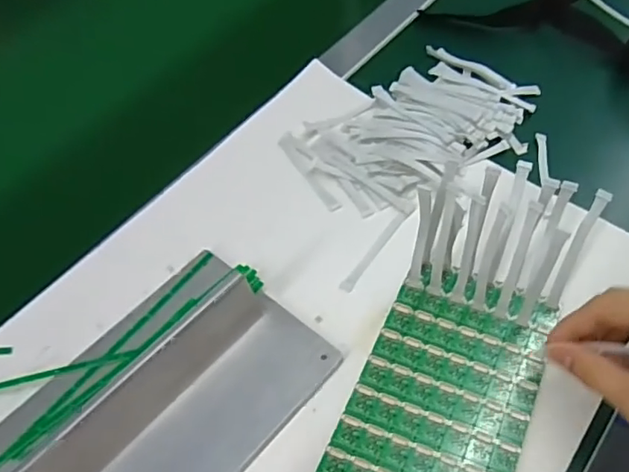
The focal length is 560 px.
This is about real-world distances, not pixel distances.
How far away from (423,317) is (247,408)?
0.432ft

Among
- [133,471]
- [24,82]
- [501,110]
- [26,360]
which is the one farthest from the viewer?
[24,82]

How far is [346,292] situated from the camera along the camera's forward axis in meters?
0.422

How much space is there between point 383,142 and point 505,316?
19.6cm

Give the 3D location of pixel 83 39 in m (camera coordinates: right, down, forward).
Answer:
(-0.280, -0.243, 0.789)

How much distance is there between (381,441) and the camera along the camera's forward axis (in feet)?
1.108

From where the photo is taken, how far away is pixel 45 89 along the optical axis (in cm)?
77.9

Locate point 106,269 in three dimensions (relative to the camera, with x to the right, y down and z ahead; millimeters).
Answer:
(-150, 27, 453)

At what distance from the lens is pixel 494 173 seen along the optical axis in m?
0.483

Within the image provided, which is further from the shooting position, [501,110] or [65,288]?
[501,110]

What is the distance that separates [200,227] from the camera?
0.471 m

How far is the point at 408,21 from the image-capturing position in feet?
1.954

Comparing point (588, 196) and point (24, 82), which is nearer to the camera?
point (588, 196)

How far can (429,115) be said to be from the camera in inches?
19.61

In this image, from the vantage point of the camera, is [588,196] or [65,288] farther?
[588,196]

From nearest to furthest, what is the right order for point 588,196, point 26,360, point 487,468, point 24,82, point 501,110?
1. point 487,468
2. point 26,360
3. point 501,110
4. point 588,196
5. point 24,82

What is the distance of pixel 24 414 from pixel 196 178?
211 millimetres

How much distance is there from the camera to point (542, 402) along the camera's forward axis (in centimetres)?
35.7

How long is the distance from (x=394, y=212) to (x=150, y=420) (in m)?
0.233

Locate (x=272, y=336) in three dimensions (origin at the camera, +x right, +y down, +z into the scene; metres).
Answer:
(-0.027, 0.070, 0.395)

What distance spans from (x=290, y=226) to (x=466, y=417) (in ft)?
0.688

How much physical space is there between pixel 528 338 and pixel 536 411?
0.162 ft

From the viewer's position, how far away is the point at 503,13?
0.582 m
